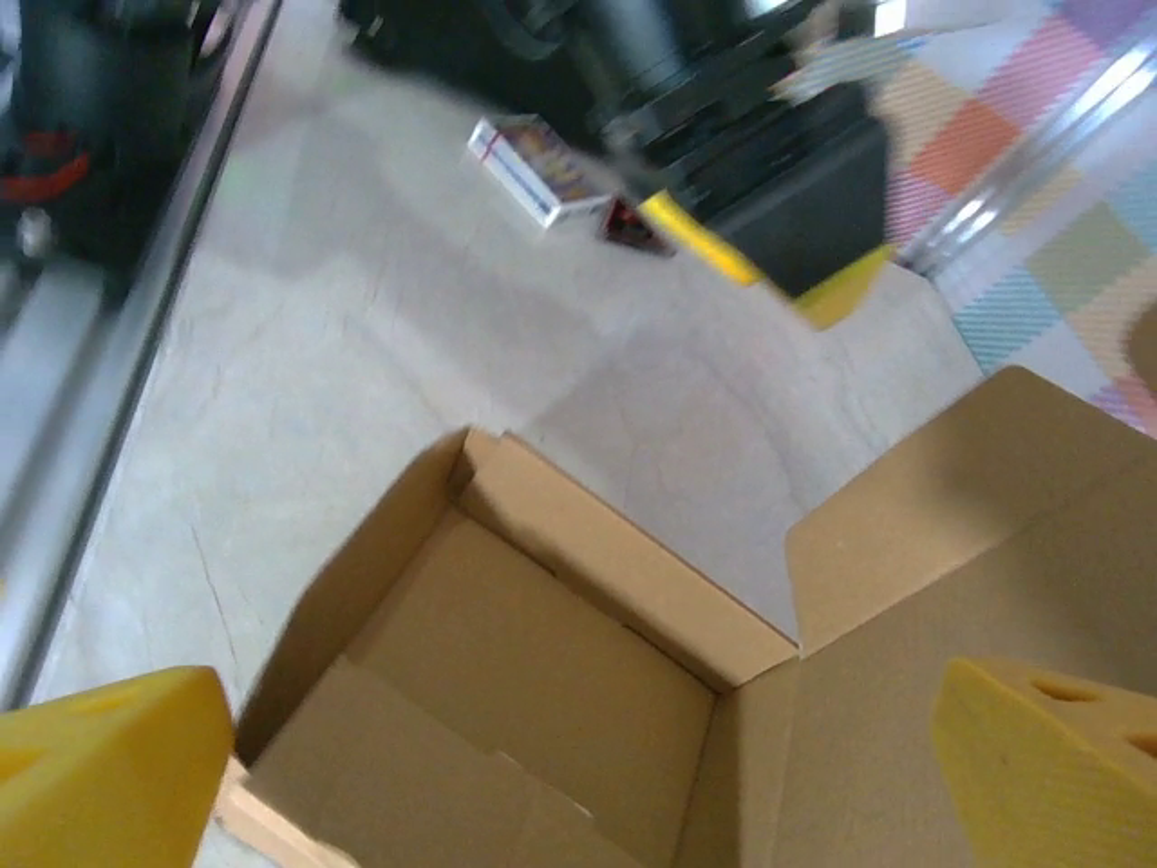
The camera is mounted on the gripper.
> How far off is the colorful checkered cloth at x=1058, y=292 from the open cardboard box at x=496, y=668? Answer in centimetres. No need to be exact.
72
